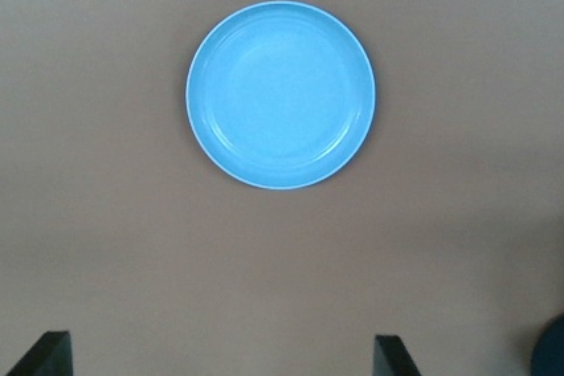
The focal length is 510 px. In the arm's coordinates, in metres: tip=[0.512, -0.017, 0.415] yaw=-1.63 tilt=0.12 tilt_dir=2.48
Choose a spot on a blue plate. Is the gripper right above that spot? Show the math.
Blue plate: at (280, 78)
Spot straight below the gripper: (274, 134)
Gap right in the picture ≈ 0.006 m
Gap up in the picture ≈ 0.060 m
Picture right, in the arm's axes = (cos(yaw), sin(yaw)) = (cos(-1.63), sin(-1.63)) = (-0.059, -0.998)
Picture up, in the arm's axes = (-sin(yaw), cos(yaw)) = (0.998, -0.059)
Move = gap right * picture right + gap up * picture up = 0.006 * (-0.059, -0.998) + 0.060 * (0.998, -0.059) = (0.060, -0.010) m
Target = tip + move = (0.512, -0.017) + (0.060, -0.010) = (0.572, -0.027) m
Distance to move = sqrt(0.060^2 + (-0.010)^2) = 0.061 m
Lined up (within 0.02 m)? 0.061 >= 0.02, so no
